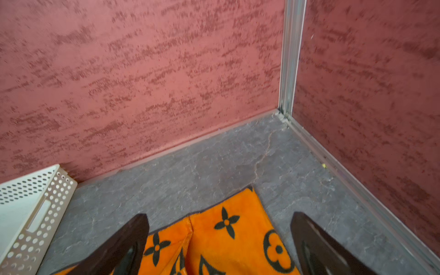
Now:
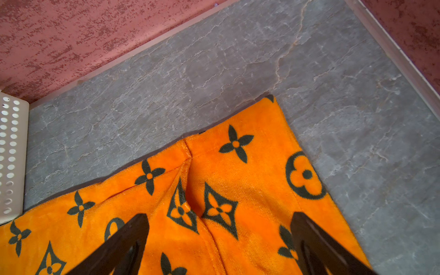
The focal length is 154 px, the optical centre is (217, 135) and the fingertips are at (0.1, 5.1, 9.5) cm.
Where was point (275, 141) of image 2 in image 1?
[255, 221]
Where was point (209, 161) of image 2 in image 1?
[205, 236]
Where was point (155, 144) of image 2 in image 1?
[165, 221]
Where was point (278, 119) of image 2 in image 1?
[256, 204]
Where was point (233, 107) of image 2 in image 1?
[226, 194]
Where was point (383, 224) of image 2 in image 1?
out of view
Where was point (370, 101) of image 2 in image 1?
[317, 194]
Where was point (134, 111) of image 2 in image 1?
[155, 194]
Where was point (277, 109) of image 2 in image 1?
[255, 197]
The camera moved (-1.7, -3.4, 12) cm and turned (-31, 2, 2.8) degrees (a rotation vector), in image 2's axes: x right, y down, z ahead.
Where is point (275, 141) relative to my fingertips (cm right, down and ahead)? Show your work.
Match in image 1: (255, 221)
Lens distortion: small
Without the rotation = (255, 221) rotated by (31, -2, -2.8) degrees = (247, 128)
Disparity in x = 247 - 275 = -28 px
Pixels from centre = 247 - 217 = 30 px
Depth = (focal length × move right - pixels from centre × move ahead) / disparity = (154 × (-1.7) - 30 × 12) / (-28) = (-261.8 - 360) / (-28) = -621.8 / (-28) = 22.2 cm
Right of the camera ≈ 8.4 cm
Down from the camera ≈ 0.7 cm
From the fingertips = (right, down, depth) - fingertips = (8.4, 0.7, 22.2) - (0.1, 5.1, 9.5) = (8.3, -4.4, 12.7) cm
Would the fingertips close on that exact spot? no
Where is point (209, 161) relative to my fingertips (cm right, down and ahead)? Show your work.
Match in image 1: (205, 236)
Lens distortion: small, but non-square pixels can throw off triangulation
Depth ≈ 24.3 cm
Right of the camera ≈ -1.2 cm
Down from the camera ≈ 3.7 cm
From the fingertips = (right, down, depth) - fingertips = (-1.2, 3.7, 24.3) - (0.1, 5.1, 9.5) = (-1.3, -1.4, 14.8) cm
Would the fingertips close on that exact spot? no
